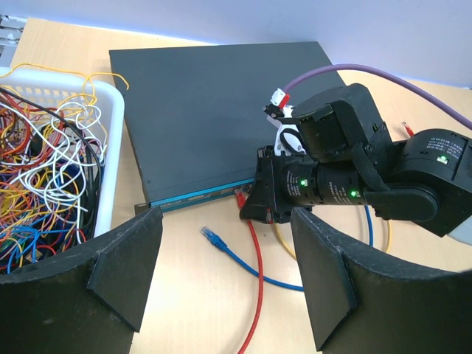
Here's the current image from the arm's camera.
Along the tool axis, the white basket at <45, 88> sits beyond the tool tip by 8.9 inches.
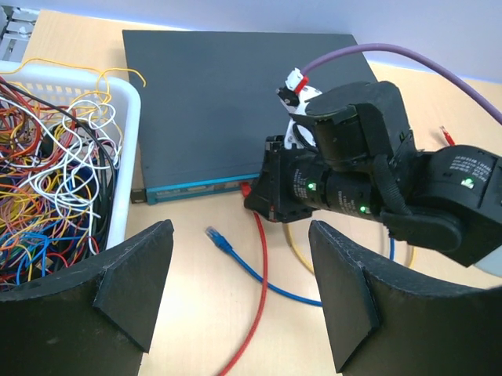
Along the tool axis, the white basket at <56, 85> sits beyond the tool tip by 9.1 inches.
